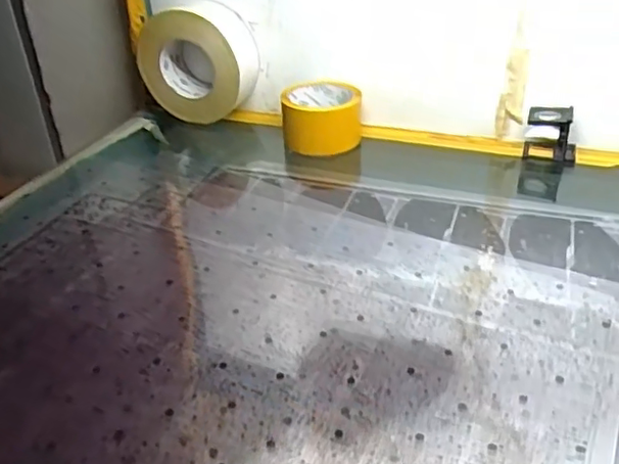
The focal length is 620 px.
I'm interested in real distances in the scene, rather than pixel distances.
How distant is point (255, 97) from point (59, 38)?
36.8 centimetres

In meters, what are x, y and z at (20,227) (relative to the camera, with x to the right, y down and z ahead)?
(-0.287, -0.005, 0.619)

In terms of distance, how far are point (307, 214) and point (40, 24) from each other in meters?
0.621

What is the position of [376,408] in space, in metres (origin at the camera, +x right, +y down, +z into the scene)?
(0.043, 0.114, 0.405)

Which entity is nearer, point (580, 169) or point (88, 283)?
point (88, 283)

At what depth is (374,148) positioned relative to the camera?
0.772m

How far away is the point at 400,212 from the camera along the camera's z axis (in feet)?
2.001

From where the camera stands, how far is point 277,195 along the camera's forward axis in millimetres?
644

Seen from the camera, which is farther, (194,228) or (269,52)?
(269,52)

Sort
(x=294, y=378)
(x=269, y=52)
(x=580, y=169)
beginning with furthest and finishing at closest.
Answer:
(x=269, y=52) → (x=580, y=169) → (x=294, y=378)

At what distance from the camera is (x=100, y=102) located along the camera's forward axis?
1015 millimetres

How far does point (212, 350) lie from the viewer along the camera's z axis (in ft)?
1.497

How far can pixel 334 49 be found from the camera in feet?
2.636

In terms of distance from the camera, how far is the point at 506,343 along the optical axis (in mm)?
451

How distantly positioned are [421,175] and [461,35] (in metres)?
0.178

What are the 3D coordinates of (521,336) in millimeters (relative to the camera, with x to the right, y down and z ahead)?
(155, 77, 458)

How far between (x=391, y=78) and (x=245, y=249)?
14.40 inches

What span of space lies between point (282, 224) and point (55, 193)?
0.261 meters

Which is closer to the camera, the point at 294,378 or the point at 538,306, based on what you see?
the point at 294,378

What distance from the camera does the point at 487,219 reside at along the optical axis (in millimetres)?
595

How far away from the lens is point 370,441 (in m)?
0.383

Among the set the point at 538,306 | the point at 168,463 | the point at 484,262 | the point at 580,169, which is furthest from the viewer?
the point at 580,169

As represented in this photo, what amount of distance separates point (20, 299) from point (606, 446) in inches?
18.22
